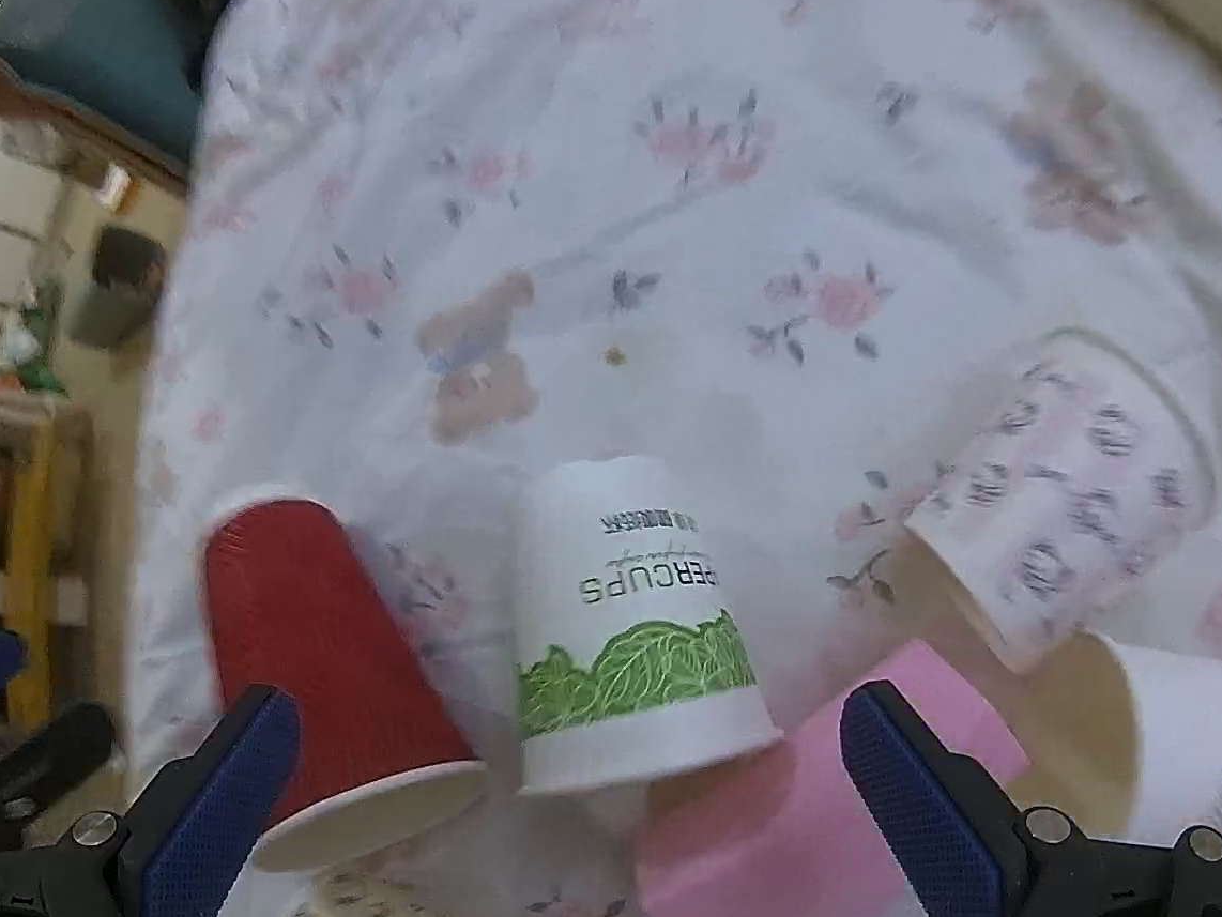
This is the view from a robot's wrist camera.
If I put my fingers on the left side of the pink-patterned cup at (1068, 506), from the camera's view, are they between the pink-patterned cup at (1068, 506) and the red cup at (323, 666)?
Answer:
Yes.
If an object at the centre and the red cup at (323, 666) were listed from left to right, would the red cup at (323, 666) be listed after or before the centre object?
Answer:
Before.
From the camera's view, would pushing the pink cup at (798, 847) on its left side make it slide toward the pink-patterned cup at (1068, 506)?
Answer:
Yes.
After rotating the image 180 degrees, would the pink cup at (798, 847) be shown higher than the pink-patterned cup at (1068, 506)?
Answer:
Yes.
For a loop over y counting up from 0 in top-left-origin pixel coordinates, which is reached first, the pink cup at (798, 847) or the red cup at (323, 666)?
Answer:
The red cup.
